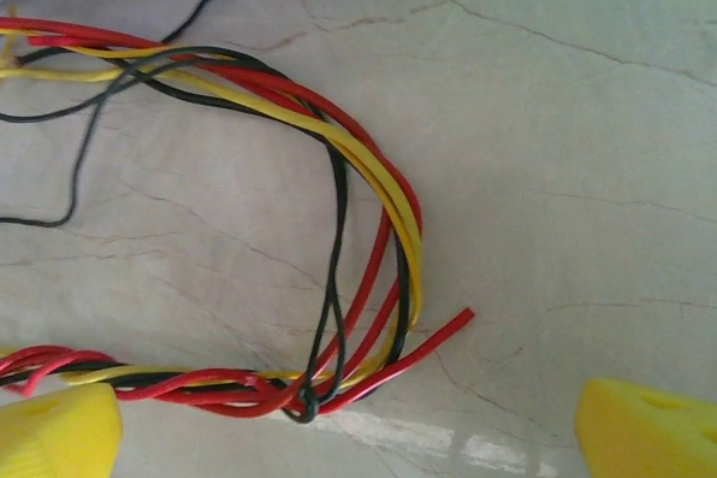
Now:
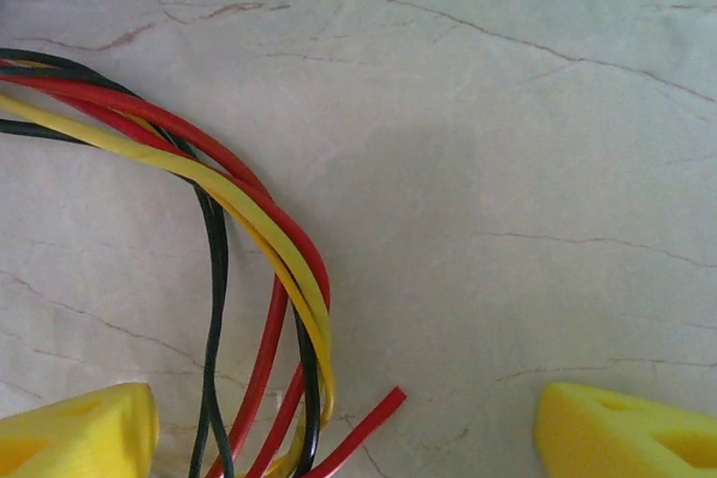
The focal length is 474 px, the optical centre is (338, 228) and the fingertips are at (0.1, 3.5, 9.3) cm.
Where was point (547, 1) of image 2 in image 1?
[605, 18]
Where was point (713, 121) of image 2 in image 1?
out of view
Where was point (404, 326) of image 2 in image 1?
[477, 262]
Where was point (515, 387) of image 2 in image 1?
[563, 317]
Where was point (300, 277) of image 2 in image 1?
[401, 209]
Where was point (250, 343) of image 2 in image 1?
[357, 269]
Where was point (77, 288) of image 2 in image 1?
[233, 220]
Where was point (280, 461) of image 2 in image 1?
[371, 358]
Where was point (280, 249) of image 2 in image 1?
[388, 191]
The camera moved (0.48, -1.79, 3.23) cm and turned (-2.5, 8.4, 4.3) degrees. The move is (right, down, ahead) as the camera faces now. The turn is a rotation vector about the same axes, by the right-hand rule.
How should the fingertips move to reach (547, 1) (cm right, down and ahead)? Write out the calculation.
In image 1: (605, 18)
Lens distortion: small
Corrected for the turn = (605, 18) rotated by (2.5, -8.4, -4.3) degrees = (508, -9)
Parallax in x = 508 - 547 = -39 px
Pixels from centre = 508 - 338 = 170 px
Depth = (focal length * move right - pixels from centre * move ahead) / parallax = (474 * 0.48 - 170 * 3.23) / (-39) = (227.52 - 549.1) / (-39) = -321.58 / (-39) = 8.2 cm
Right of the camera = (x - centre x) * depth / focal length = (547 - 338) * 8.2 / 474 = 3.6 cm
Down from the camera = (y - centre y) * depth / focal length = (1 - 228) * 8.2 / 474 = -3.9 cm
From the fingertips = (right, down, depth) - fingertips = (3.6, -3.9, 8.2) - (0.1, 3.5, 9.3) = (3.5, -7.4, -1.1) cm
Between the fingers? no
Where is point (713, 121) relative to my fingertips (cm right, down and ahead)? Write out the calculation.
In image 1: out of view, so can't triangulate
Depth by eye: about 8.3 cm
Right of the camera = (x - centre x) * depth / focal length = (713 - 338) * 8.3 / 474 = 6.6 cm
Down from the camera = (y - centre y) * depth / focal length = (121 - 228) * 8.3 / 474 = -1.9 cm
From the fingertips = (right, down, depth) - fingertips = (6.6, -1.9, 8.3) - (0.1, 3.5, 9.3) = (6.5, -5.4, -1.0) cm
Between the fingers? no
